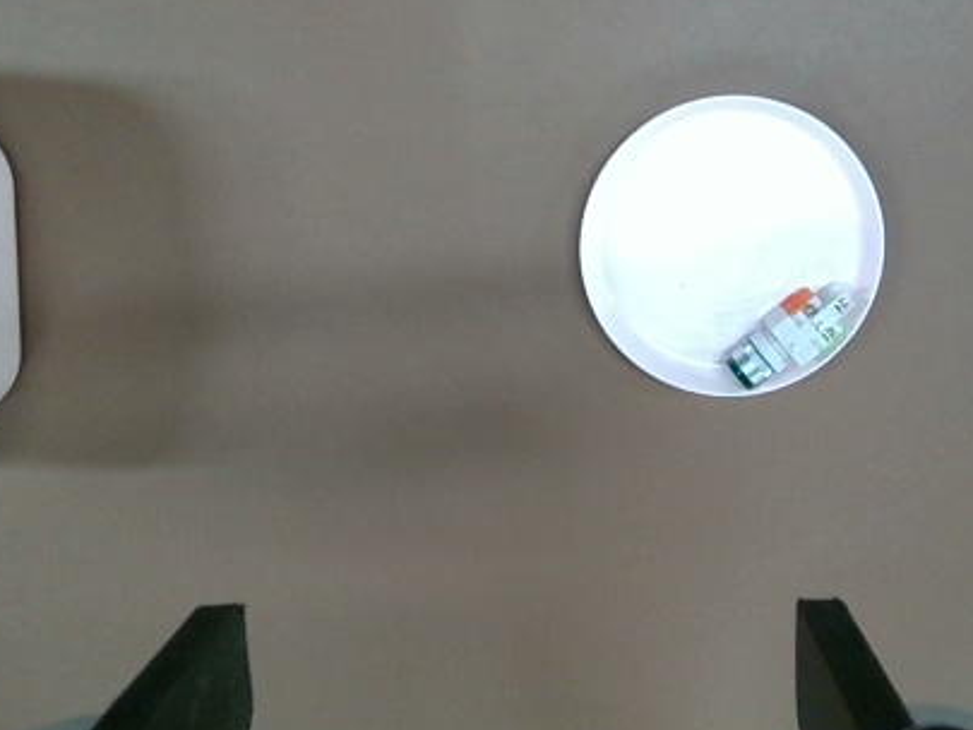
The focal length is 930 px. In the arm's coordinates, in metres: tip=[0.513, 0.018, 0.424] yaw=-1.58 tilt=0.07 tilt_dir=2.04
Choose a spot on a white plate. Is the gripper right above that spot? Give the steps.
White plate: at (731, 205)
Spot straight below the gripper: (602, 276)
Offset right in the picture ≈ 0.081 m
Offset up in the picture ≈ 0.043 m
Picture right, in the arm's axes = (cos(yaw), sin(yaw)) = (cos(-1.58), sin(-1.58)) = (-0.009, -1.000)
Picture up, in the arm's axes = (-sin(yaw), cos(yaw)) = (1.000, -0.009)
Move = offset right × picture right + offset up × picture up = 0.081 × (-0.009, -1.000) + 0.043 × (1.000, -0.009) = (0.042, -0.081) m
Target = tip + move = (0.513, 0.018) + (0.042, -0.081) = (0.555, -0.063) m
Distance to move = √(0.042² + (-0.081)²) = 0.091 m
Lined up (within 0.02 m)? 0.091 ≥ 0.02, so no
